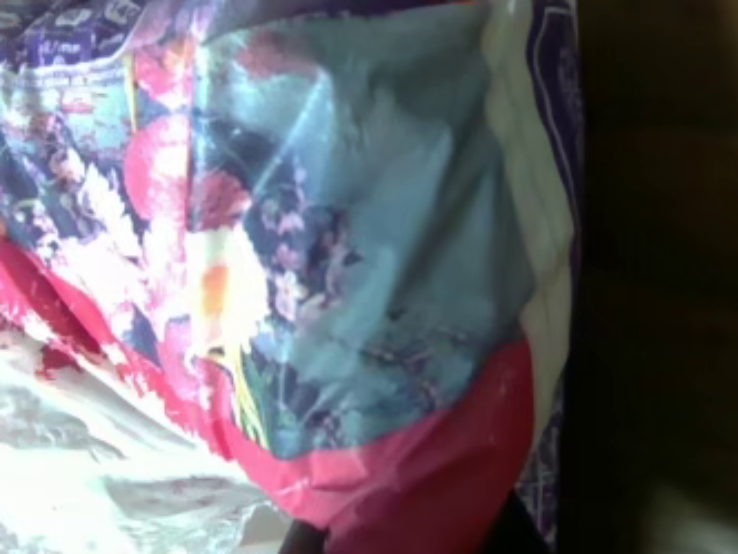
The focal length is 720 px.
### Distance from camera: which is greater, the spot at pixel (599, 221) or the spot at pixel (152, 437)? Answer in JSON.
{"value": "spot at pixel (152, 437)"}

### Quick one: depth of the spot at pixel (699, 103) in millimeters? Answer in JSON.
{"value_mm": 88}

### Give the depth of the spot at pixel (490, 535) relative to the camera. Give it in millimeters. Answer in JSON.
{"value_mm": 74}

### the spot at pixel (507, 466) vs the spot at pixel (681, 78), which is further away
Answer in JSON.
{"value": "spot at pixel (681, 78)"}

